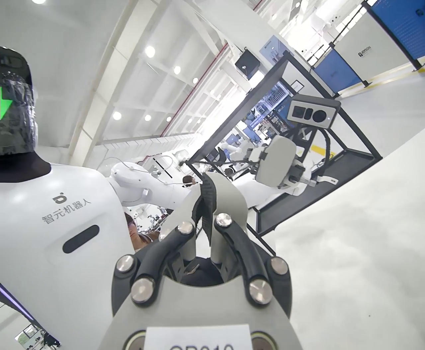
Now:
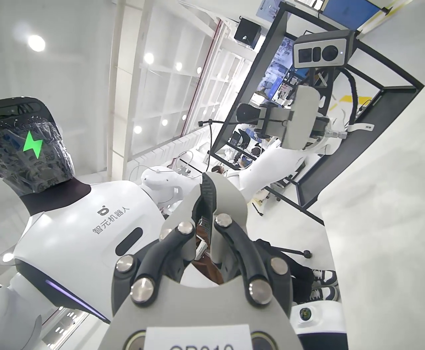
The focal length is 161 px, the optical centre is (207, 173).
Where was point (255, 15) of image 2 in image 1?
[258, 51]
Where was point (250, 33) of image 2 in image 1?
[249, 65]
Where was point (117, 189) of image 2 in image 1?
[81, 178]
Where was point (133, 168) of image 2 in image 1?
[100, 153]
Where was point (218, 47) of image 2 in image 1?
[218, 67]
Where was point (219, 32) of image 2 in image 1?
[223, 54]
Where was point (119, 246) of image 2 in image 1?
[68, 242]
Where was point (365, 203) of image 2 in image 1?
[313, 244]
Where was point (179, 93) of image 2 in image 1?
[169, 95]
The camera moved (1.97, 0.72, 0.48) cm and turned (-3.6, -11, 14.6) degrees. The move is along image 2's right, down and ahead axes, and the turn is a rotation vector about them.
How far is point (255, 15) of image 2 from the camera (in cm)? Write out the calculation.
Same point in image 1: (258, 51)
Lens distortion: too large to triangulate
Depth by eye ≈ 229.5 cm
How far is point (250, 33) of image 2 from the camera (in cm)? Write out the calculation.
Same point in image 1: (249, 65)
Lens distortion: too large to triangulate
Depth by eye ≈ 238.9 cm
